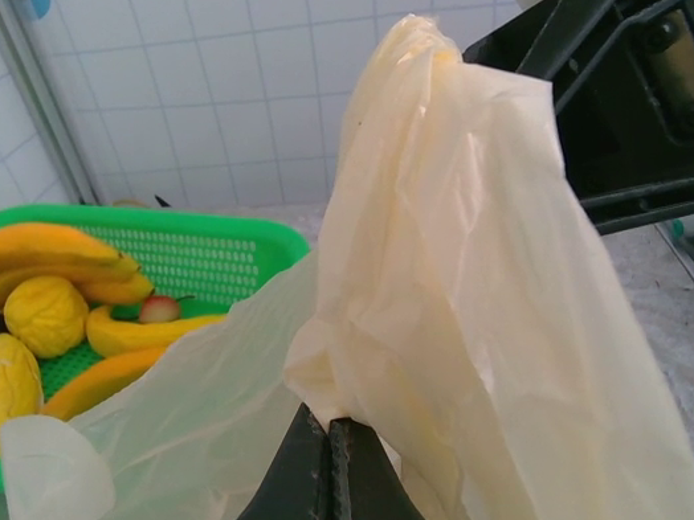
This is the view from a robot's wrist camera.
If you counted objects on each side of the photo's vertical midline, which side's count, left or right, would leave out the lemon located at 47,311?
right

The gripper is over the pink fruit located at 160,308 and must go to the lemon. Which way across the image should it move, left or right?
left

